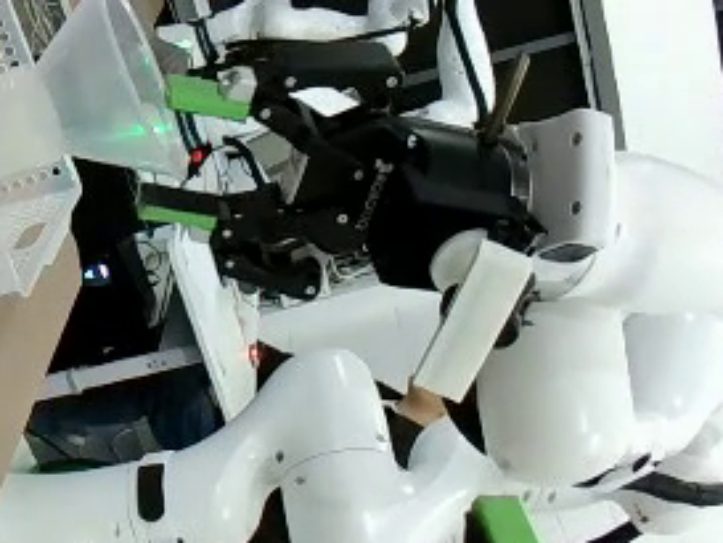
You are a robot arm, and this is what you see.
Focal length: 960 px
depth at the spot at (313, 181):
17.9 in.
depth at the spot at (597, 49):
194.9 in.
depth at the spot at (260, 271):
19.1 in.
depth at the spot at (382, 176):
18.0 in.
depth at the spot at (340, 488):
32.2 in.
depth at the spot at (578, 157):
17.1 in.
